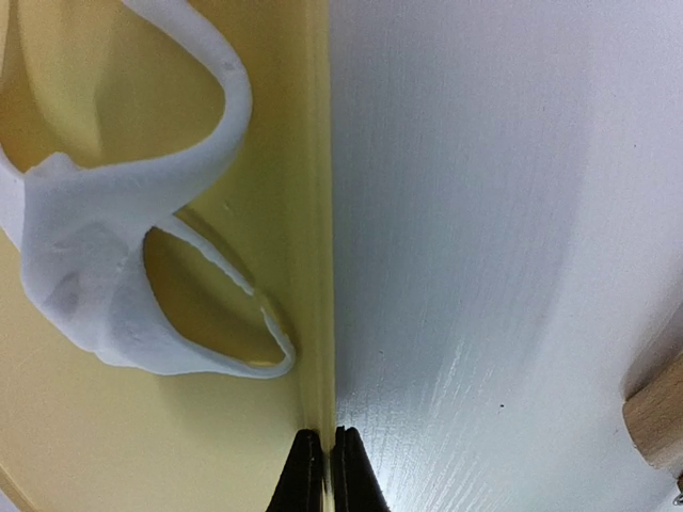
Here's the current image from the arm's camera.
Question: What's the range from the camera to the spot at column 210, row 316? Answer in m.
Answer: 0.082 meters

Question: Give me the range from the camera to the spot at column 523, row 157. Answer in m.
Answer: 0.070 meters

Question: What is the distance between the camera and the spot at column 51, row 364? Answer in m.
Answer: 0.096 meters

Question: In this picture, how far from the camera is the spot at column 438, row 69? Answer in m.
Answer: 0.064 meters

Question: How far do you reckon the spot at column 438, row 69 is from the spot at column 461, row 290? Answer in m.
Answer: 0.049 meters

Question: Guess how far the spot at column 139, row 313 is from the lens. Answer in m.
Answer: 0.076 meters

